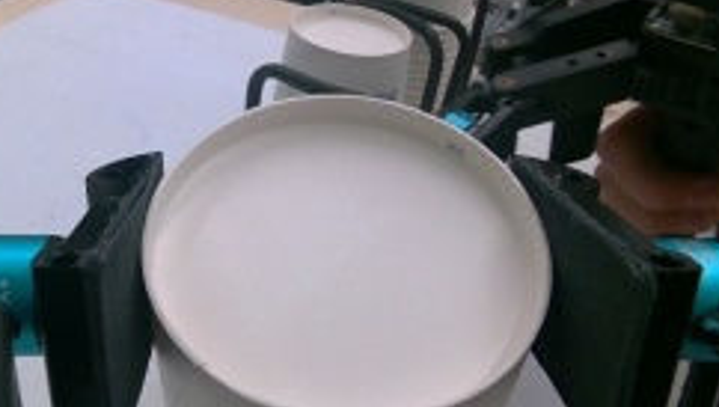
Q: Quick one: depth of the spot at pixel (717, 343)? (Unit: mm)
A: 82
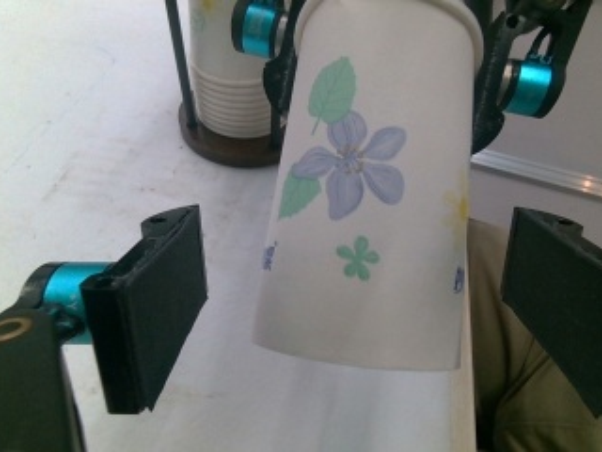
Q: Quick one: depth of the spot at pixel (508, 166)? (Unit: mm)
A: 1231
